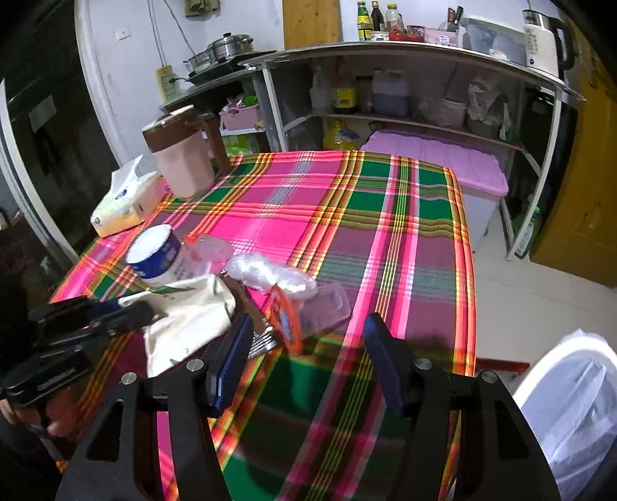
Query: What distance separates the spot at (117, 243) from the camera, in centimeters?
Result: About 29.3 centimeters.
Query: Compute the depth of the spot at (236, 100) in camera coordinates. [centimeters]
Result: About 84.0 centimeters.
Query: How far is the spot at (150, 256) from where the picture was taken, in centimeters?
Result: About 15.3 centimeters.
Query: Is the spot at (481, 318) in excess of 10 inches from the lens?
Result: Yes.
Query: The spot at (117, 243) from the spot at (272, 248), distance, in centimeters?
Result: About 28.4 centimeters.
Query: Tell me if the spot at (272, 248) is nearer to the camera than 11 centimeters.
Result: No.
